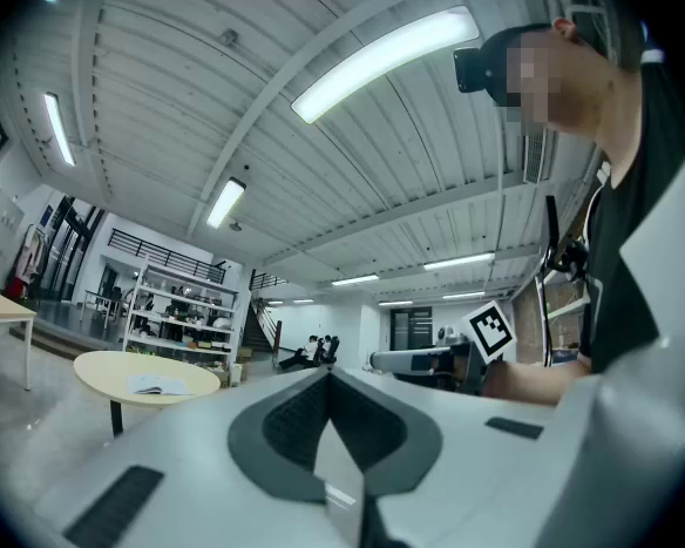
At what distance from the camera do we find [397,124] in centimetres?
130.3

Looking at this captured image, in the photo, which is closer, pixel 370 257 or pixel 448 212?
pixel 448 212

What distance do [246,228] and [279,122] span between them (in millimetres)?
2177

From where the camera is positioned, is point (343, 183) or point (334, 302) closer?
point (343, 183)

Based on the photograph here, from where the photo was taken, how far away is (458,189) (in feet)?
6.025

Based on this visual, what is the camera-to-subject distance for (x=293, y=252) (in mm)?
3600

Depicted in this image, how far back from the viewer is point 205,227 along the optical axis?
2940 millimetres

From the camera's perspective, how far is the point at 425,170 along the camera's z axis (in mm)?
1735

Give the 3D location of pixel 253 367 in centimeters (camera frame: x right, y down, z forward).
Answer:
(-235.6, 251.8, 405.3)

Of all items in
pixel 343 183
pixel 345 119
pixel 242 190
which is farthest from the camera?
pixel 343 183

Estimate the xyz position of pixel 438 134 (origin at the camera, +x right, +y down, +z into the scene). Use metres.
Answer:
(0.899, -1.301, 1.310)

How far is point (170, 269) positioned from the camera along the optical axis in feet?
7.627

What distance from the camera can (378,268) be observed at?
14.499 ft

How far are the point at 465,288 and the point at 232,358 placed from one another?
643.0 cm

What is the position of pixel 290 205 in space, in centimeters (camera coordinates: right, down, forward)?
(-75.7, -100.8, 245.0)

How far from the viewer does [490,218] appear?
87.83 inches

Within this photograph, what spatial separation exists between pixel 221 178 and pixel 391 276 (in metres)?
3.994

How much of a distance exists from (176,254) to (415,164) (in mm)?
9743

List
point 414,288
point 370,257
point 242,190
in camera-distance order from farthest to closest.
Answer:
point 414,288, point 370,257, point 242,190

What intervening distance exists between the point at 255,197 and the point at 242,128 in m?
1.200

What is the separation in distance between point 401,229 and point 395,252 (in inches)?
34.11

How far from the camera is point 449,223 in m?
2.514
